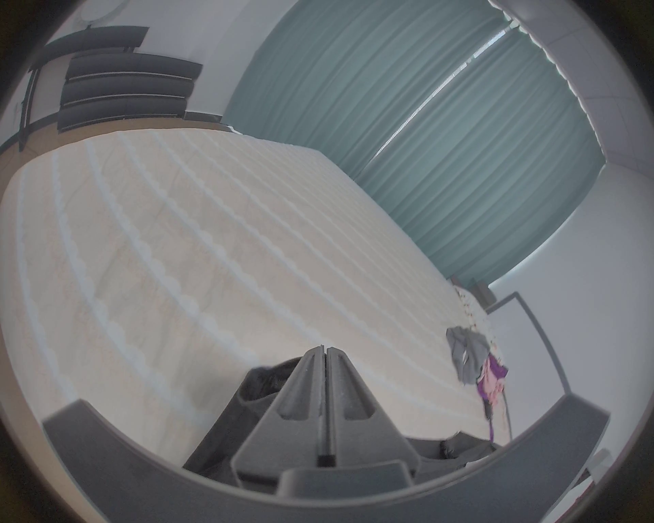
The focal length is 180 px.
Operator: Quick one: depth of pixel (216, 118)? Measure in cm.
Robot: 138.5 cm
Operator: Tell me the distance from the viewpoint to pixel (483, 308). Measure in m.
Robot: 1.262 m
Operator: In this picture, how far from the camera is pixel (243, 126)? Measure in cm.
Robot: 144.5 cm
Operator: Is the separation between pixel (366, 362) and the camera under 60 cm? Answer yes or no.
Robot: yes
